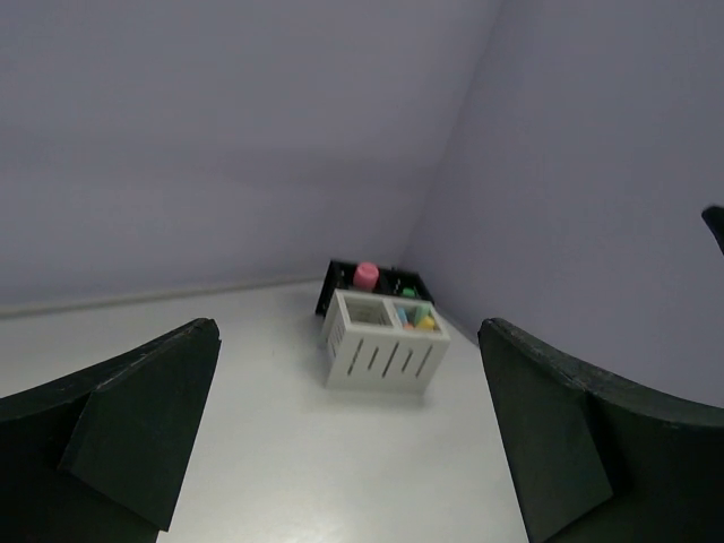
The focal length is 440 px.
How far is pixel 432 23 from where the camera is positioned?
86.8 centimetres

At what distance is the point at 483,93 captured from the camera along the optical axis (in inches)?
39.19

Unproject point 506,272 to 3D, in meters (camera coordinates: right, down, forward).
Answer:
(0.319, -0.014, 1.000)

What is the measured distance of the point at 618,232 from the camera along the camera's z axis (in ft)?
2.667

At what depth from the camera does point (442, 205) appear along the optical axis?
3.675 ft

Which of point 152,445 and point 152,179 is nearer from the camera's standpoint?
point 152,445

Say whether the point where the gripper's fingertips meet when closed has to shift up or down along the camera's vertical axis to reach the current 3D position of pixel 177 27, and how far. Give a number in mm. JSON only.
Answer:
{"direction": "up", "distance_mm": 369}

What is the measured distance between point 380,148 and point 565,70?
0.394m

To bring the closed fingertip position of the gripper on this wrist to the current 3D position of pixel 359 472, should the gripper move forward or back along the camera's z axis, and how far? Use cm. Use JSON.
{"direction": "forward", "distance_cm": 46.7}

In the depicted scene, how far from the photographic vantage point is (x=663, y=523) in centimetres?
6.4

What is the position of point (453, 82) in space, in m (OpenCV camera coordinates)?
(0.198, -0.442, 0.993)

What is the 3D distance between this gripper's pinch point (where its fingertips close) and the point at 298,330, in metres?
0.710

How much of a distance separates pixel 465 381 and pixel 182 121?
27.04 inches

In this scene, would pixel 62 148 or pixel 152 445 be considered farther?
pixel 62 148

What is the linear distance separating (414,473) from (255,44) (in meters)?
0.700

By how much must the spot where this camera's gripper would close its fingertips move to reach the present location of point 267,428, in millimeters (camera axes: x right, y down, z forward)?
(-133, 197, 480)

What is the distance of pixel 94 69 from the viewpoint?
1.929 ft

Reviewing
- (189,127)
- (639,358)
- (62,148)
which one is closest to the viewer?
(62,148)

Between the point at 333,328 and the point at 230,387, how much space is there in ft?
0.645

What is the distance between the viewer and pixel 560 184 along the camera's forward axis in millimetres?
884

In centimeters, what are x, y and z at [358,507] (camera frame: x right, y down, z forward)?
(-0.9, 29.7, 57.0)

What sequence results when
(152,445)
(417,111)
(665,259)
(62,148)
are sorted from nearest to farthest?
1. (152,445)
2. (62,148)
3. (665,259)
4. (417,111)

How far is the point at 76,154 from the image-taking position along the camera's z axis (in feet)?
2.079

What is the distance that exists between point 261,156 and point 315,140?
0.114m

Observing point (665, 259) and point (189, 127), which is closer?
point (189, 127)

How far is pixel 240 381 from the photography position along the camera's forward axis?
2.261ft

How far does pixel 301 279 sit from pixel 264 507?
1.815 feet
